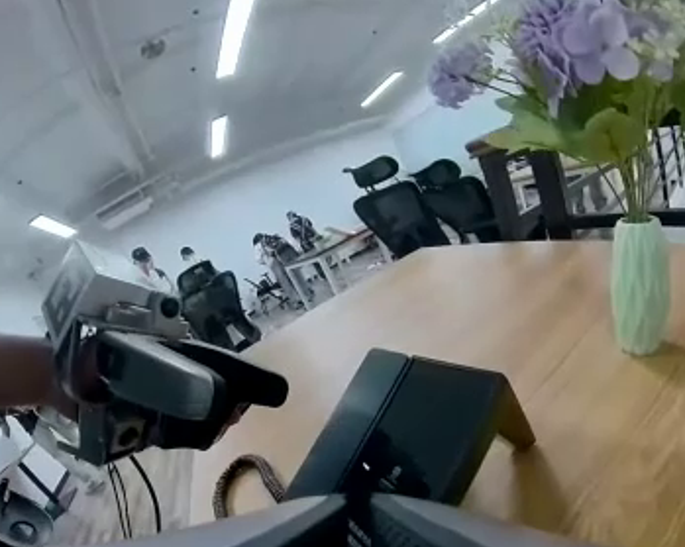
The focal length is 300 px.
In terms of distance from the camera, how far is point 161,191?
4684mm

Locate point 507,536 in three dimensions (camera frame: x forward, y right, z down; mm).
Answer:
(51, 44, 66)

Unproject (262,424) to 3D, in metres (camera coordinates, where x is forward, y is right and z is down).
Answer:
(0.388, -0.121, 0.217)

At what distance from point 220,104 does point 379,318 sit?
476.1 centimetres

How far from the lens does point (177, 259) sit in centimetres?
461.7

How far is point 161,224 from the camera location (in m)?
4.656

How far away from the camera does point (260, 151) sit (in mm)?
5425

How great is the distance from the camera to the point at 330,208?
563.7cm

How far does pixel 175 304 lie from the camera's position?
0.776ft

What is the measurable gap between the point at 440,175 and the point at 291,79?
12.925 feet

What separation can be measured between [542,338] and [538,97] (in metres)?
0.254

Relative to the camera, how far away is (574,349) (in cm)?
25.7

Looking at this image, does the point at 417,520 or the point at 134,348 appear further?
the point at 134,348

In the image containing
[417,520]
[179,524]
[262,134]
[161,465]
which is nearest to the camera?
[417,520]

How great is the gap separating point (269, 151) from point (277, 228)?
59.46 inches

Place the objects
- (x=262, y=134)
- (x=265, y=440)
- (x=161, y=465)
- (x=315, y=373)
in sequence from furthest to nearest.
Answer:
(x=262, y=134)
(x=161, y=465)
(x=315, y=373)
(x=265, y=440)

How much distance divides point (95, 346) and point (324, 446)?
0.175m

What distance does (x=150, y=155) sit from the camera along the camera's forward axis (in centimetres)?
418.1

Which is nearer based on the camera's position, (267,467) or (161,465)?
(267,467)

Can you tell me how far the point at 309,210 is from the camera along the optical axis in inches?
216.56

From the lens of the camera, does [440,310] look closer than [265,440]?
No

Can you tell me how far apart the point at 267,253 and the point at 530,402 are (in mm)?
4692

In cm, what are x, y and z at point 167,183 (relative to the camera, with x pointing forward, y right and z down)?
(471.4, -289.6, -162.2)
